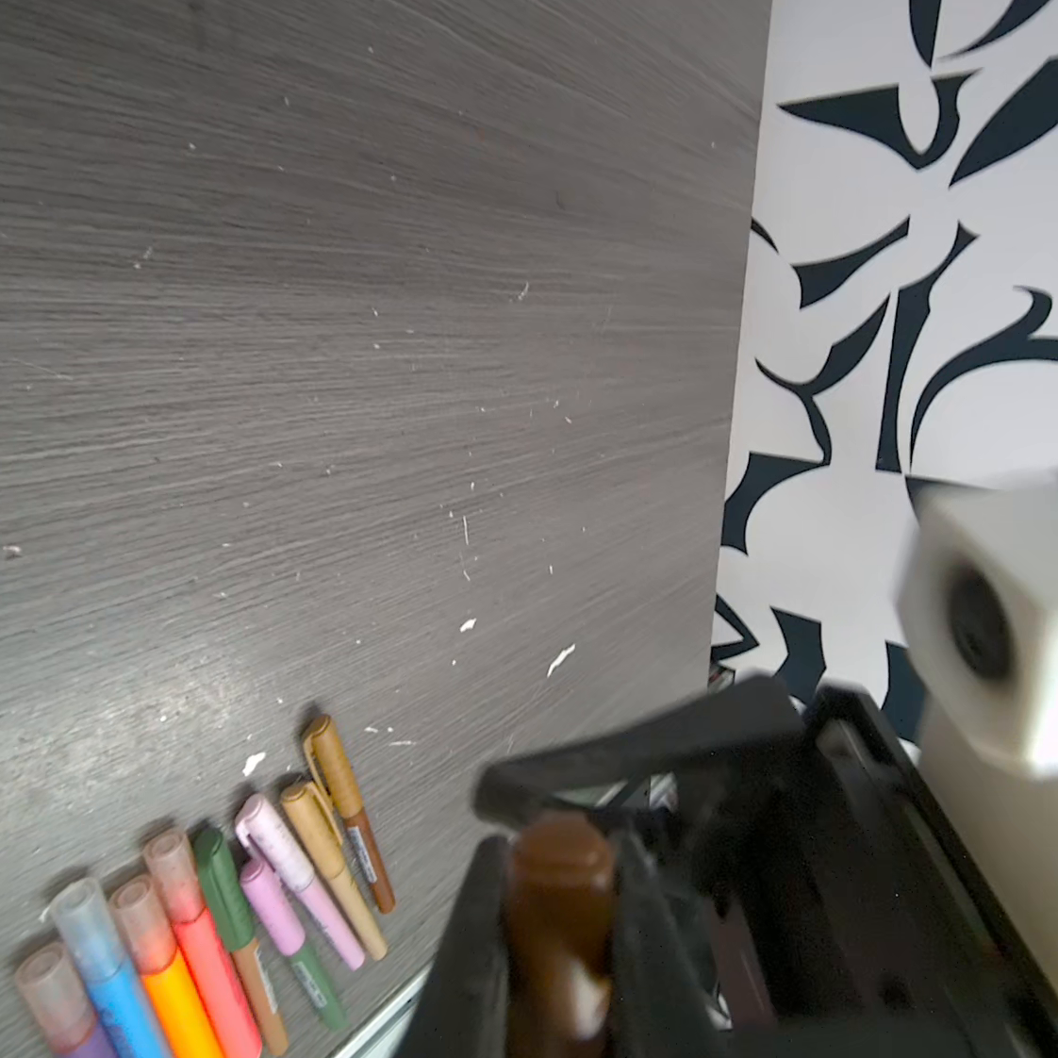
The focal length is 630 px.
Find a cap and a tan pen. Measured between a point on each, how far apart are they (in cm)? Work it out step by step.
Cap: at (49, 983), depth ≈ 22.6 cm
Tan pen: at (325, 756), depth ≈ 30.8 cm
Difference in the image plane ≈ 8.5 cm
Depth difference = 30.8 − 22.6 = 8.2 cm
Straight-line distance = √(difference in the image plane² + depth difference²) = √(8.5² + 8.2²) = 11.8 cm
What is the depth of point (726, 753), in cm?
14.2
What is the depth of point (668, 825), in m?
0.160
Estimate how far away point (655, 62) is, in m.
0.443
